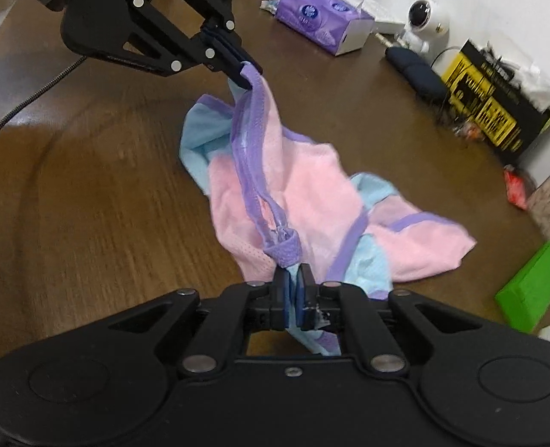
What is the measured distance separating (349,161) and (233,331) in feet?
0.896

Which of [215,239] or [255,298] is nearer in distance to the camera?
[255,298]

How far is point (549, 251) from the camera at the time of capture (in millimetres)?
285

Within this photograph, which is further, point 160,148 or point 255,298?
point 160,148

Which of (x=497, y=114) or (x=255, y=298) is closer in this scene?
(x=255, y=298)

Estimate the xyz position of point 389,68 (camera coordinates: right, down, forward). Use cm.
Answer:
(19.1, -25.7, 46.4)

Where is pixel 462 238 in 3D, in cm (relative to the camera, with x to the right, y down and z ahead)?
(18.3, 1.8, 27.5)

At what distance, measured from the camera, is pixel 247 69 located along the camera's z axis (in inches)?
8.09

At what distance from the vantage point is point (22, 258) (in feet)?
0.606

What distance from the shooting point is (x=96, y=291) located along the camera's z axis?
19.4 cm

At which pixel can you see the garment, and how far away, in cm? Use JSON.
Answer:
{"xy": [314, 190], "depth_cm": 24.7}

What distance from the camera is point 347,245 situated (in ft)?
0.710

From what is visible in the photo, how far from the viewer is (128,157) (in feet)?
0.835

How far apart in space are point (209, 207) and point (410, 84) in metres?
0.392

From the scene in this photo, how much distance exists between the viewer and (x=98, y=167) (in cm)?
24.1

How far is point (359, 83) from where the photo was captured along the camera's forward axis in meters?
0.407

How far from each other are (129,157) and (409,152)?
1.000 ft

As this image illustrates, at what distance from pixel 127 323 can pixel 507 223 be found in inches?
16.93
